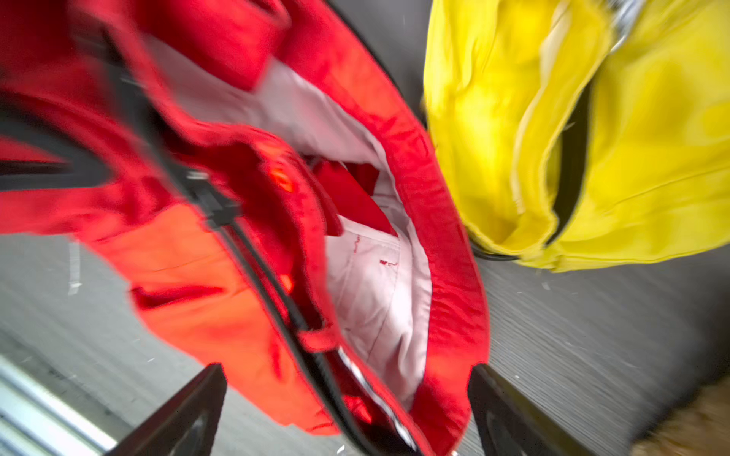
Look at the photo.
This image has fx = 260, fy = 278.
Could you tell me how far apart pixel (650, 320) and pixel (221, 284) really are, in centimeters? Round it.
36 centimeters
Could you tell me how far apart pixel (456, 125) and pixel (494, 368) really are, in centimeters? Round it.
20 centimeters
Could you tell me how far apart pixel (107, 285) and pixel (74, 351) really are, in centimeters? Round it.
7 centimeters
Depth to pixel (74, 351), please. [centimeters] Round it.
25 centimeters
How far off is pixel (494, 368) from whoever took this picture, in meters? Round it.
0.23 meters
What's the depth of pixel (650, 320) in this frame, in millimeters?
223 millimeters
